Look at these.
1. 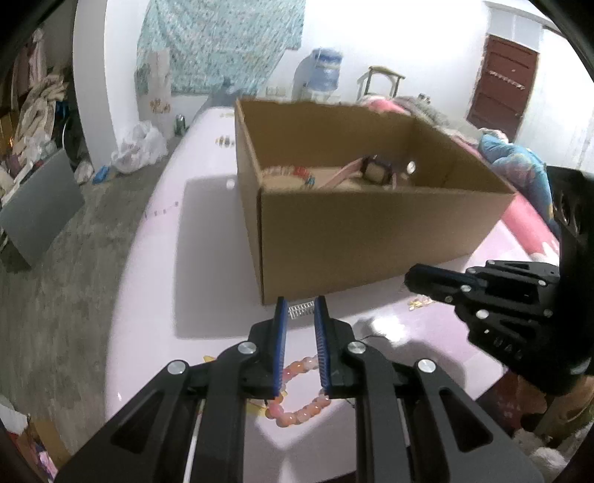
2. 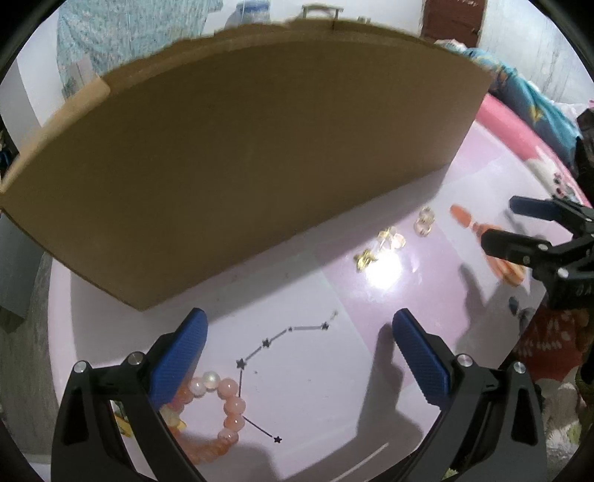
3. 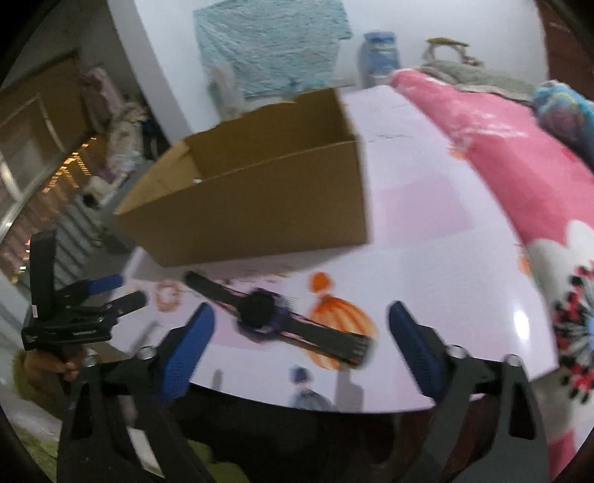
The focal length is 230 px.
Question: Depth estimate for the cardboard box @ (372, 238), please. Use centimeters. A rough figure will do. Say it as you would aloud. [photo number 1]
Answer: fifteen centimetres

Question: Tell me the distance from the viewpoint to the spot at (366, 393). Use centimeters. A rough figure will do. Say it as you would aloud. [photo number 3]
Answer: fourteen centimetres

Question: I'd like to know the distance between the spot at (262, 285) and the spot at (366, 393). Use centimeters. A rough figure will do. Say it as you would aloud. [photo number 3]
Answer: fifteen centimetres

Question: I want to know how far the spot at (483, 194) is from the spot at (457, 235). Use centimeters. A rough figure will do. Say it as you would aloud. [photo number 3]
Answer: eight centimetres

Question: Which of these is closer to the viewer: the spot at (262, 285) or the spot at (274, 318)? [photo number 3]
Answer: the spot at (274, 318)

